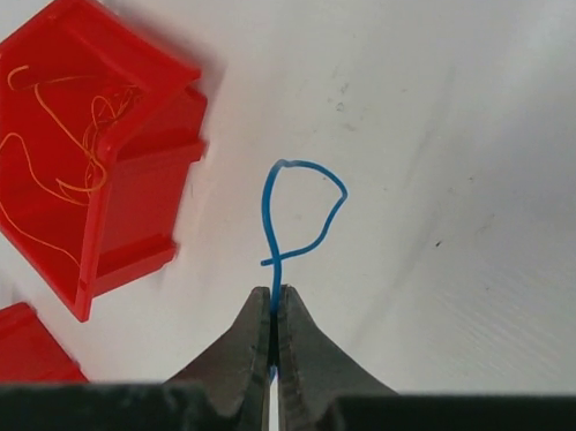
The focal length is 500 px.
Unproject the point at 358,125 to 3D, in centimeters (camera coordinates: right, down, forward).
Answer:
(3.5, -4.7, 25.8)

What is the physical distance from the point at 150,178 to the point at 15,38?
11.5cm

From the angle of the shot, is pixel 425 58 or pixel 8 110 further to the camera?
pixel 8 110

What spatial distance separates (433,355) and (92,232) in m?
0.205

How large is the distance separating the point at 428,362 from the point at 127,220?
0.200m

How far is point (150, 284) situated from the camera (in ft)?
1.346

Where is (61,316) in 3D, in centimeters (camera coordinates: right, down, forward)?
(-24.6, 10.9, 52.6)

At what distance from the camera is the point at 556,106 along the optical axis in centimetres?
20.3

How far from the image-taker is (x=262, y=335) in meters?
0.102

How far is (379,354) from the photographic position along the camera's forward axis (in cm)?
28.7

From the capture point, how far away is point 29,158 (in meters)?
0.344

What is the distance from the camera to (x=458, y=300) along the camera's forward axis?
0.249 metres

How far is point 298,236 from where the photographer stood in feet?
0.986

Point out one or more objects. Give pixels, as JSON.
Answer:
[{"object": "blue strand", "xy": [266, 202]}]

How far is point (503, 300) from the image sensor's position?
0.775 feet

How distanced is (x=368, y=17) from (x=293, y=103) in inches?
2.40

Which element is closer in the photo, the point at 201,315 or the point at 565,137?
the point at 565,137

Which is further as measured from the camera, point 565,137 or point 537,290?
point 537,290
